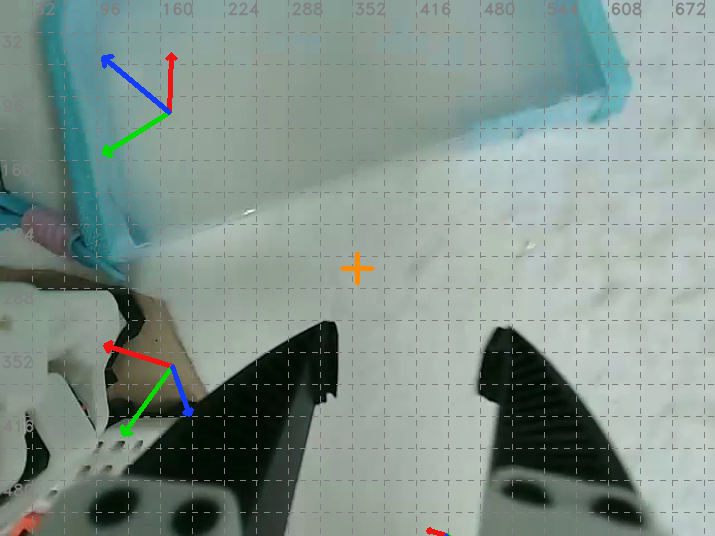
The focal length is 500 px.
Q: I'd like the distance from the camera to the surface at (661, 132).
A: 213mm
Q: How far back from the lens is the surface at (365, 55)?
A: 219mm
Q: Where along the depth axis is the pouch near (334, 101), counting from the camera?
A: 219mm
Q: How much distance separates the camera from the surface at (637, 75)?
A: 214mm
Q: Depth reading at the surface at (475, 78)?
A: 217mm
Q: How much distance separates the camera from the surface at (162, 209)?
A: 221mm
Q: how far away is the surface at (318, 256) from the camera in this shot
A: 217mm
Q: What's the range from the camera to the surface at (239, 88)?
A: 220mm
